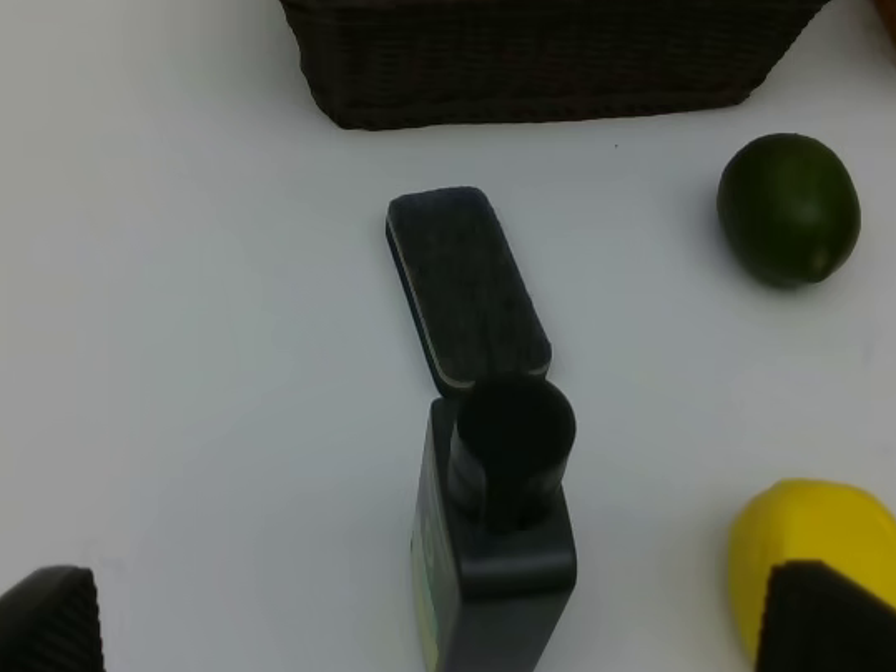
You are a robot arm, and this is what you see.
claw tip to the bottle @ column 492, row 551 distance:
15.7 centimetres
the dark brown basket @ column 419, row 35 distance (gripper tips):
38.8 centimetres
